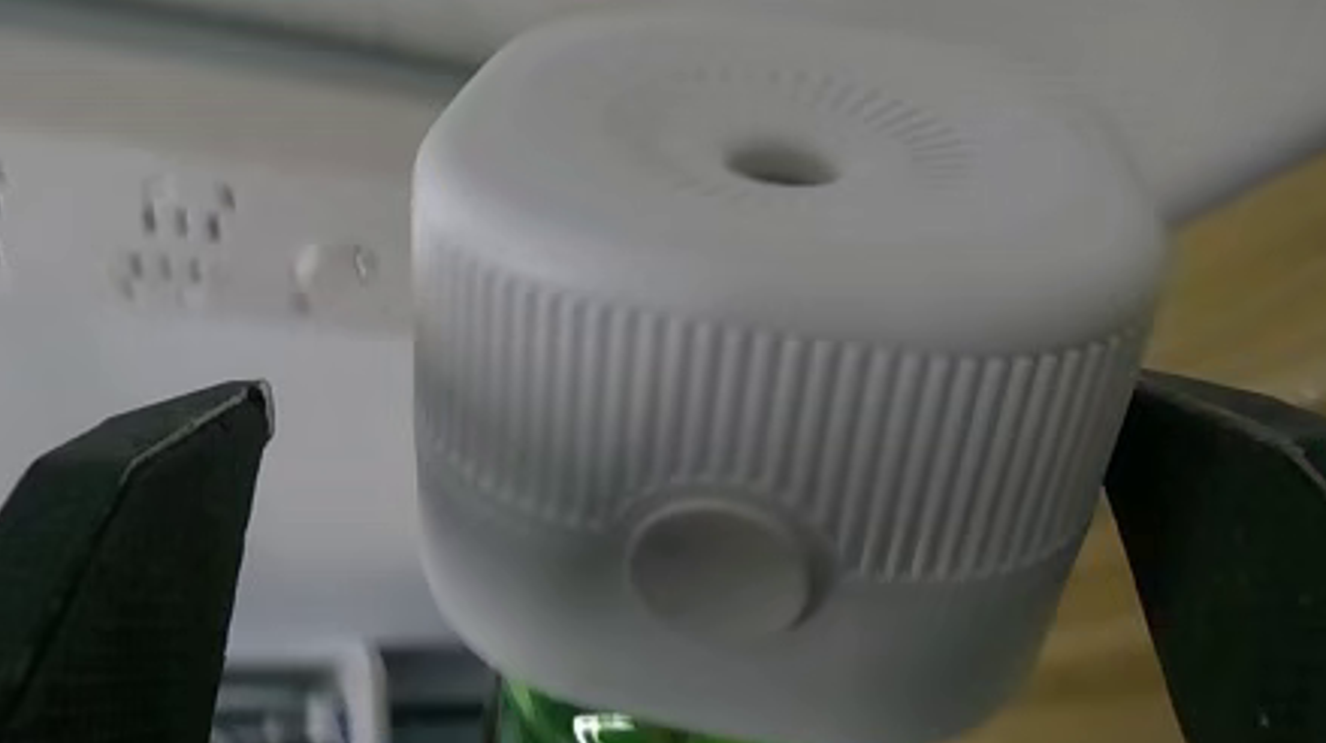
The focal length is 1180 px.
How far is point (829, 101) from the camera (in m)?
0.10
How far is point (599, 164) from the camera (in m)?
0.09
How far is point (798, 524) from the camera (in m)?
0.08
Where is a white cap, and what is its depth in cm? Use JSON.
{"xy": [786, 300], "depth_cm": 7.4}
